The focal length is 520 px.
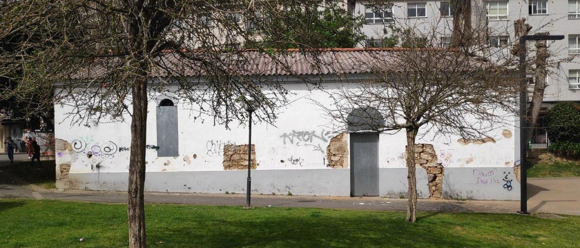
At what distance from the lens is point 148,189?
15961 mm

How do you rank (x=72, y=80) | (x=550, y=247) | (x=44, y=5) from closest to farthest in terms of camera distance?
(x=44, y=5) < (x=72, y=80) < (x=550, y=247)

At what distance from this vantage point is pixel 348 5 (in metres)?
7.82

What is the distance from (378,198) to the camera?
15.8 metres

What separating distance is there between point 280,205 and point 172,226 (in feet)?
16.3

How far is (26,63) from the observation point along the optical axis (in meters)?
5.98

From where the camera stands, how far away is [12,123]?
91.2 feet

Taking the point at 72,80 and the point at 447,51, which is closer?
the point at 72,80

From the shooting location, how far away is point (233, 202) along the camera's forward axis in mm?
14172

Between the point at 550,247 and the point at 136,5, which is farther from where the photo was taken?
the point at 550,247

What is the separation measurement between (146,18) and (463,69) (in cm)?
756

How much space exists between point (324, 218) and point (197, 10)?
21.1 ft

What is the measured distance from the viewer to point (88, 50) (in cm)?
645

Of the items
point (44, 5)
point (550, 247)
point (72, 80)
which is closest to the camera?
point (44, 5)

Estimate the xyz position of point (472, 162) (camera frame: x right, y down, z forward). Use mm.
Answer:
(5556, 1180, 15859)

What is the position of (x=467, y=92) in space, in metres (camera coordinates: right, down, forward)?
(3.60, -0.65, 10.57)

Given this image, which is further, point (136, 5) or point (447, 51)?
point (447, 51)

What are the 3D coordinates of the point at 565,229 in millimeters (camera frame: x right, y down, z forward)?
(6215, 2385, 11734)

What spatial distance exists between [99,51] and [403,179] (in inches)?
440

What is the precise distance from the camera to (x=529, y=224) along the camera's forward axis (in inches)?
478

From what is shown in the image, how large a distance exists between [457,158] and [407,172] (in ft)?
5.24

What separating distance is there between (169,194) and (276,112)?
159 inches

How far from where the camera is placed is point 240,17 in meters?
6.15
